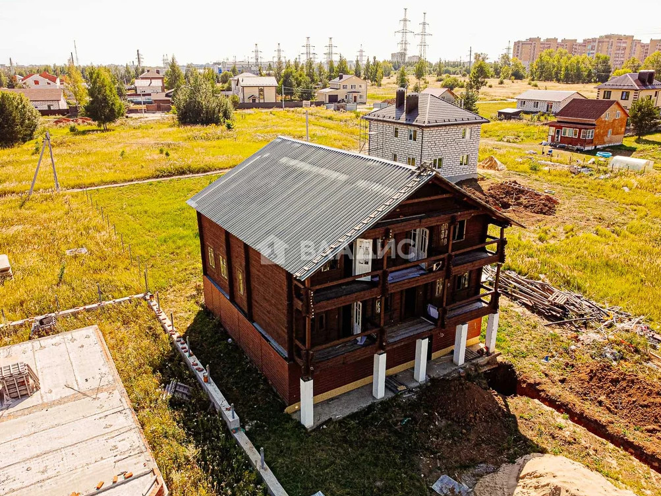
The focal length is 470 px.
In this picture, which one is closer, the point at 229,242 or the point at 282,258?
the point at 282,258

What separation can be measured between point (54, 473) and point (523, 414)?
43.7ft

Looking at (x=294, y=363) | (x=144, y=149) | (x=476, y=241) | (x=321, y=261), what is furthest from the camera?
(x=144, y=149)

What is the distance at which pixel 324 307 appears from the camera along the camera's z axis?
13.3 metres

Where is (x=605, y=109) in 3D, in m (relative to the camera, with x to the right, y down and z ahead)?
(32.79, -16.55, 56.04)

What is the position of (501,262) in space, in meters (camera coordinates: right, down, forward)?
(6.17, 0.53, 16.93)

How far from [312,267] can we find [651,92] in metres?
84.1

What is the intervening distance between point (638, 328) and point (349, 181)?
541 inches

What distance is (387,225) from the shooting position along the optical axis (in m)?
13.7

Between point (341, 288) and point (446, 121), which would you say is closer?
point (341, 288)

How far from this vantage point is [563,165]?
48227 mm

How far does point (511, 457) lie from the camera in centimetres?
1358

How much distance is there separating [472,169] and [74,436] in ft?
131

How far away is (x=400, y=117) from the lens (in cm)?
4188

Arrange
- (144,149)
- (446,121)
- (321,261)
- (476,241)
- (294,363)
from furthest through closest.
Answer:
1. (144,149)
2. (446,121)
3. (476,241)
4. (294,363)
5. (321,261)

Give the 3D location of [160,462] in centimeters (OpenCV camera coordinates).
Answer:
(-446, 562, 1235)

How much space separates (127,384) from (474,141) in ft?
121

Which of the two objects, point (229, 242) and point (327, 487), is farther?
point (229, 242)

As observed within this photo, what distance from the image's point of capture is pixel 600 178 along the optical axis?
1712 inches

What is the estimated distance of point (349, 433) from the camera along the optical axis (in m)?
14.1

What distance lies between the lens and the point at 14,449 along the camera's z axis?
11043 mm

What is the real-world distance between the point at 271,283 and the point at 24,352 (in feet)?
26.9

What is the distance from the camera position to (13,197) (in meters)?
36.9
